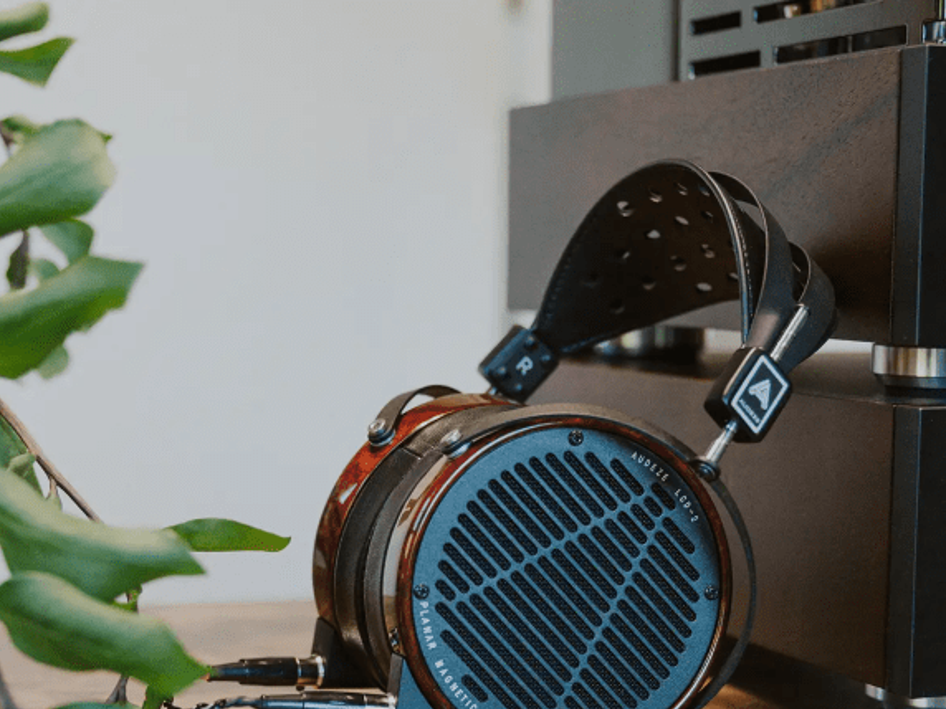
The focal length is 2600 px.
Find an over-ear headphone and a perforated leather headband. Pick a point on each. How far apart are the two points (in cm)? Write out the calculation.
Over-ear headphone: pixel (561, 503), depth ≈ 80.0 cm
Perforated leather headband: pixel (670, 273), depth ≈ 96.3 cm
Gap in the image plane ≈ 9.9 cm
Depth gap = 96.3 - 80.0 = 16.3 cm
Straight-line distance = sqrt(gap in the image plane^2 + depth gap^2) = sqrt(9.9^2 + 16.3^2) = 19.1 cm
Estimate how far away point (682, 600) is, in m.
0.814
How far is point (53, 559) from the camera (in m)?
0.663
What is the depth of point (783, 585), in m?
0.898
